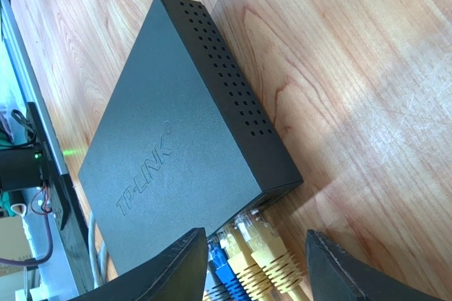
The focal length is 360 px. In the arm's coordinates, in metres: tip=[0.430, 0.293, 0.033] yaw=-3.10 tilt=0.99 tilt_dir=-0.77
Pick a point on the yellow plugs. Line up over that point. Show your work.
Yellow plugs: pixel (266, 246)
Spot straight below the gripper: (270, 232)
Offset right in the picture ~ 0.000 m
Offset up in the picture ~ -0.006 m
Picture right, in the arm's axes = (cos(yaw), sin(yaw)) = (cos(-3.10), sin(-3.10)) = (-0.999, -0.042)
Picture up, in the arm's axes = (-sin(yaw), cos(yaw)) = (0.042, -0.999)
Move = offset right * picture right + offset up * picture up = 0.000 * (-0.999, -0.042) + (-0.006) * (0.042, -0.999) = (0.000, 0.006) m
Target = tip + move = (0.430, 0.293) + (0.000, 0.006) = (0.430, 0.299) m
Length of the move = sqrt(0.000**2 + 0.006**2) = 0.006 m
Lined up already (within 0.02 m)? 0.006 < 0.02, so yes
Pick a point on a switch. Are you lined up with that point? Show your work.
Switch: pixel (177, 162)
Spot straight below the gripper: (270, 232)
Offset right in the picture ~ -0.046 m
Offset up in the picture ~ 0.027 m
Picture right, in the arm's axes = (cos(yaw), sin(yaw)) = (cos(-3.10), sin(-3.10)) = (-0.999, -0.042)
Picture up, in the arm's axes = (-sin(yaw), cos(yaw)) = (0.042, -0.999)
Move = offset right * picture right + offset up * picture up = -0.046 * (-0.999, -0.042) + 0.027 * (0.042, -0.999) = (0.047, -0.025) m
Target = tip + move = (0.430, 0.293) + (0.047, -0.025) = (0.477, 0.268) m
Length of the move = sqrt(0.047**2 + (-0.025)**2) = 0.053 m
Lined up (within 0.02 m)? 0.053 >= 0.02, so no
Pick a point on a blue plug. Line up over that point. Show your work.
Blue plug: pixel (221, 265)
Spot straight below the gripper: (270, 232)
Offset right in the picture ~ -0.028 m
Offset up in the picture ~ -0.022 m
Picture right, in the arm's axes = (cos(yaw), sin(yaw)) = (cos(-3.10), sin(-3.10)) = (-0.999, -0.042)
Picture up, in the arm's axes = (-sin(yaw), cos(yaw)) = (0.042, -0.999)
Move = offset right * picture right + offset up * picture up = -0.028 * (-0.999, -0.042) + (-0.022) * (0.042, -0.999) = (0.027, 0.023) m
Target = tip + move = (0.430, 0.293) + (0.027, 0.023) = (0.457, 0.316) m
Length of the move = sqrt(0.027**2 + 0.023**2) = 0.035 m
Lined up already (within 0.02 m)? 0.035 >= 0.02, so no
